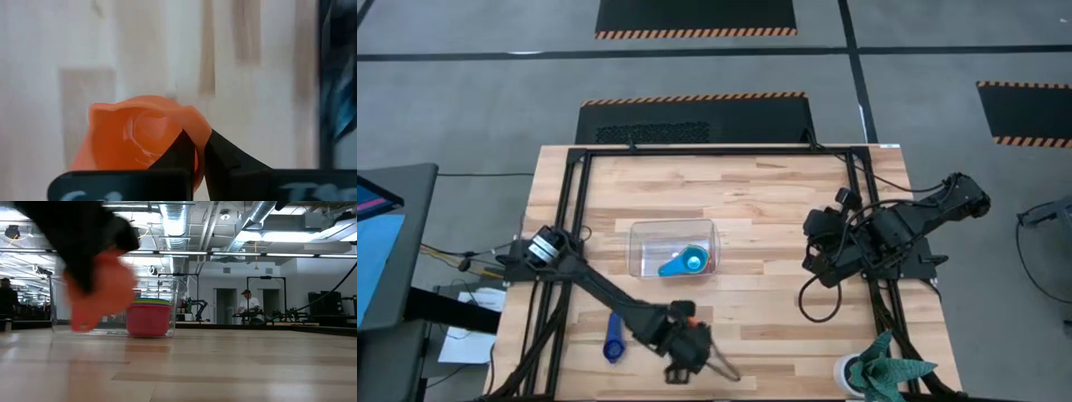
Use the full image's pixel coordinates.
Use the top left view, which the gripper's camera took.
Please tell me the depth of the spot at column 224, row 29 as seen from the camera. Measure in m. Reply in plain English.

The spot at column 224, row 29 sits 0.155 m from the camera.

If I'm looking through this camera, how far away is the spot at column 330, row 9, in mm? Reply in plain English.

The spot at column 330, row 9 sits 157 mm from the camera.

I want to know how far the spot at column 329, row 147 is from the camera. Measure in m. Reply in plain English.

The depth of the spot at column 329, row 147 is 0.163 m.

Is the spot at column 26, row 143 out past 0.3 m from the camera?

No.

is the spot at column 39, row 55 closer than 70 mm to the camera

No.

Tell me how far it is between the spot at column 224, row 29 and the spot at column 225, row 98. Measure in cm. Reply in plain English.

As the crow flies, the spot at column 224, row 29 to the spot at column 225, row 98 is 5.9 cm.

